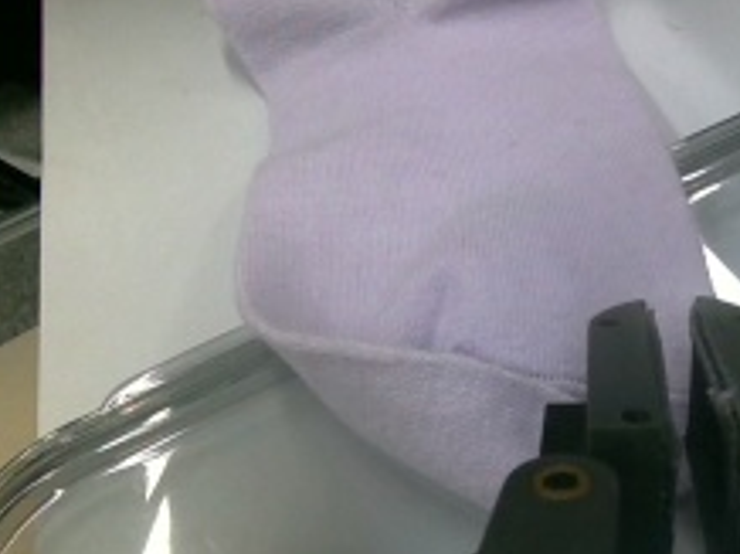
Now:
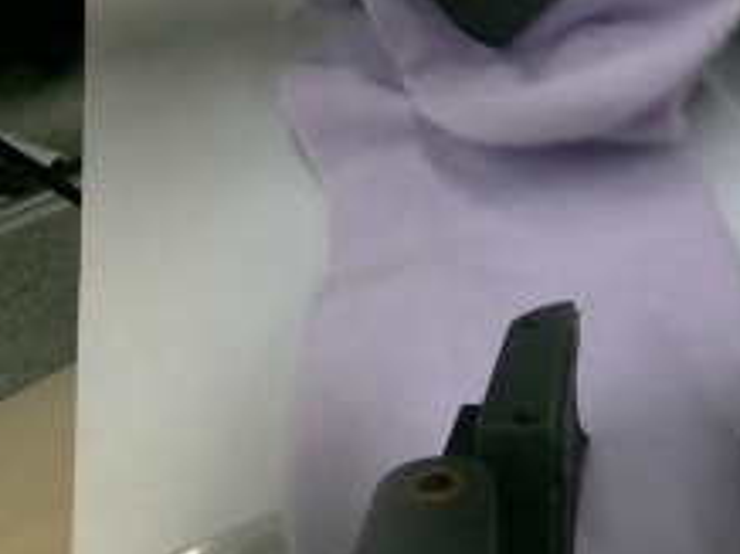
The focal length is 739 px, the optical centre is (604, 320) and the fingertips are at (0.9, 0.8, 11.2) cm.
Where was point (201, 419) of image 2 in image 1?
[157, 275]
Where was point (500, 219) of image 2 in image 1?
[424, 88]
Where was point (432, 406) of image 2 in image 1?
[370, 242]
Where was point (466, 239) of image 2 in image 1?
[395, 109]
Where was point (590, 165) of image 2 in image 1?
[505, 35]
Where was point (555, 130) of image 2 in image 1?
[466, 0]
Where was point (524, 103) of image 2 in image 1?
out of view
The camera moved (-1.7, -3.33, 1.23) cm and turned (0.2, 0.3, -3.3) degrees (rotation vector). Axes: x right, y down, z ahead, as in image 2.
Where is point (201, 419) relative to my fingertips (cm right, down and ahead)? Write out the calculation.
Match in image 1: (157, 275)
Lens distortion: small
Corrected for the turn = (157, 275) rotated by (-0.2, -0.3, 3.3) degrees = (155, 252)
Parallax in y = 252 - 419 = -167 px
Pixels from centre = 252 - 320 = -68 px
Depth = (focal length * move down - pixels from centre * move ahead) / parallax = (739 * (-3.33) - (-68) * 1.23) / (-167) = (-2460.87 - (-83.64)) / (-167) = -2377.23 / (-167) = 14.2 cm
Right of the camera = (x - centre x) * depth / focal length = (201 - 604) * 14.2 / 739 = -7.7 cm
Down from the camera = (y - centre y) * depth / focal length = (419 - 320) * 14.2 / 739 = 1.9 cm
Offset = (right, down, depth) - fingertips = (-7.7, 1.9, 14.2) - (0.9, 0.8, 11.2) = (-8.6, 1.1, 3.0) cm
Between the fingers? no
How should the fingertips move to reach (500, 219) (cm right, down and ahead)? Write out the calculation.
Match in image 1: (424, 88)
Lens distortion: small
Corrected for the turn = (424, 88) rotated by (-0.2, -0.3, 3.3) degrees = (434, 80)
Parallax in y = 80 - 219 = -139 px
Pixels from centre = 80 - 320 = -240 px
Depth = (focal length * move down - pixels from centre * move ahead) / parallax = (739 * (-3.33) - (-240) * 1.23) / (-139) = (-2460.87 - (-295.2)) / (-139) = -2165.67 / (-139) = 15.6 cm
Right of the camera = (x - centre x) * depth / focal length = (500 - 604) * 15.6 / 739 = -2.2 cm
Down from the camera = (y - centre y) * depth / focal length = (219 - 320) * 15.6 / 739 = -2.1 cm
Offset = (right, down, depth) - fingertips = (-2.2, -2.1, 15.6) - (0.9, 0.8, 11.2) = (-3.1, -2.9, 4.4) cm
Between the fingers? no
